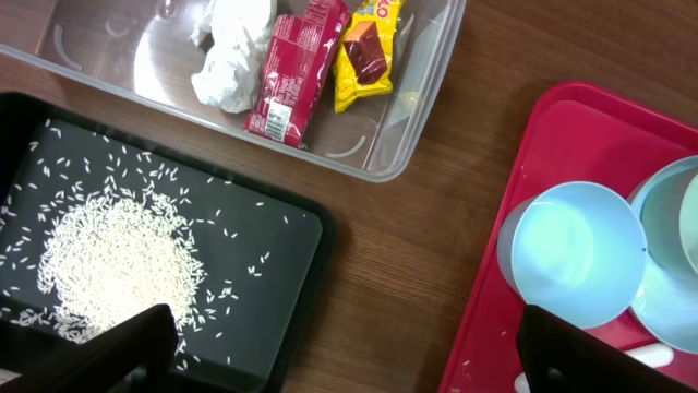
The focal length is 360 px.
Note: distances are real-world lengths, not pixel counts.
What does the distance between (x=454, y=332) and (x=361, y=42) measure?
0.26m

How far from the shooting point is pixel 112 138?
287 mm

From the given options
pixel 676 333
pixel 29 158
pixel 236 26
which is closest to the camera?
pixel 236 26

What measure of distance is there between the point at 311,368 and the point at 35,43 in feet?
1.16

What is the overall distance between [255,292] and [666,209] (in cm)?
36.0

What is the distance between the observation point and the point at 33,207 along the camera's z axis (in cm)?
28.0

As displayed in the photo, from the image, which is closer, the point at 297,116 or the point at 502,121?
the point at 297,116

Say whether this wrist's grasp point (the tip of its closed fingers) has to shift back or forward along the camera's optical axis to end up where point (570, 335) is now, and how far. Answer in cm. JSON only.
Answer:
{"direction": "back", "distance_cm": 2.1}

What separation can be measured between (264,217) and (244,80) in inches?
4.36

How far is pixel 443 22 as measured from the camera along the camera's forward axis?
0.756 feet

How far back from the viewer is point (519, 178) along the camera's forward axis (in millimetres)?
327

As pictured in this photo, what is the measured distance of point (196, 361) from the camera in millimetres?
292

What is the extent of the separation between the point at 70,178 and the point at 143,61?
11.2 centimetres

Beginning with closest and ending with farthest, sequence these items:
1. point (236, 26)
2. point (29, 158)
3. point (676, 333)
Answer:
point (236, 26) < point (29, 158) < point (676, 333)

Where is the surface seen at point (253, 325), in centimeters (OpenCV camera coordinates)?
(-8.1, 10.8, 29.7)

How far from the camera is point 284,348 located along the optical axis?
0.30 metres

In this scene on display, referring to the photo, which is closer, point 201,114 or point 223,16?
point 223,16

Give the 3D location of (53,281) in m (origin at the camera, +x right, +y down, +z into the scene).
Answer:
(-0.237, 0.067, 0.281)

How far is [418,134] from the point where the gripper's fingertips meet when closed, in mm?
148

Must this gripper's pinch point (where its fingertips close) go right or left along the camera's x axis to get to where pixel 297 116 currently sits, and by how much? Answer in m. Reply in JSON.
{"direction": "left", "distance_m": 0.040}

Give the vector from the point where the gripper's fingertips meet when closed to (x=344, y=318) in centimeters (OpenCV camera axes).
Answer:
(-0.4, 7.2, 21.4)

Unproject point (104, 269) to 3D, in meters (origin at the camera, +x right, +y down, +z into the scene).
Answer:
(-0.199, 0.058, 0.284)

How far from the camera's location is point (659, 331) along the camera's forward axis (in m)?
0.33

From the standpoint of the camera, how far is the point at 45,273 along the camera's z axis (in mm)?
280

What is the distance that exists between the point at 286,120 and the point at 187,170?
95 millimetres

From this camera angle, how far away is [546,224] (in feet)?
1.07
